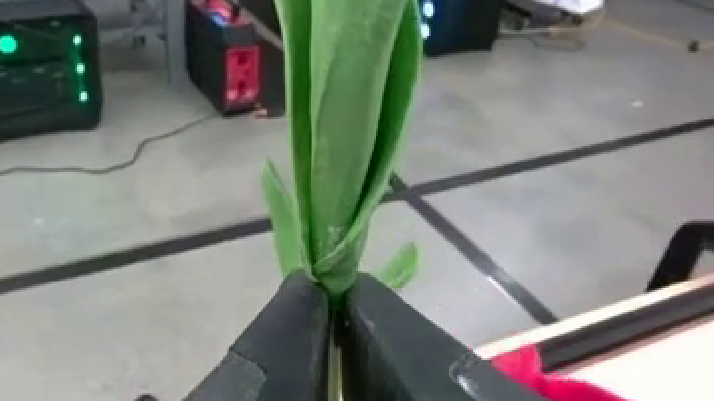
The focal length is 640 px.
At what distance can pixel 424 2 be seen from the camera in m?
3.402

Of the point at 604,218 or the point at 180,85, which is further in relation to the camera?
the point at 180,85

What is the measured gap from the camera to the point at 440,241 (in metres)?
2.173

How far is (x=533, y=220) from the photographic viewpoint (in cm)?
234.8

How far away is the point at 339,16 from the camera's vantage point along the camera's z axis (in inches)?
3.44

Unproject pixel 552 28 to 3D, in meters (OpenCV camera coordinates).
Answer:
(1.185, -1.061, 4.102)

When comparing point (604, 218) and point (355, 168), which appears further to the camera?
point (604, 218)

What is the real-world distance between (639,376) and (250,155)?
6.694 feet

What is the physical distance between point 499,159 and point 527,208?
357 millimetres

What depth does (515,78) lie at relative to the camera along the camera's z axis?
3452 mm

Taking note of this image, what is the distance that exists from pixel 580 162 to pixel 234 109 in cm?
145.2

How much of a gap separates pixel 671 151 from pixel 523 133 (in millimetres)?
624

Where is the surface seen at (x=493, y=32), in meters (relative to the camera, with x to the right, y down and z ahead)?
(0.742, -0.936, 3.669)

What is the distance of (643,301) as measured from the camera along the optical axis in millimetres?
637

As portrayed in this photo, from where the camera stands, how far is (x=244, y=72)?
264.2 cm

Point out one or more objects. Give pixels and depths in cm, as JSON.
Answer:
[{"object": "green stem", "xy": [331, 127], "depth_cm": 9.2}]

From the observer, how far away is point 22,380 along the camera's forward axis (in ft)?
4.801

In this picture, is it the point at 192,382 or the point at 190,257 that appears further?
the point at 190,257
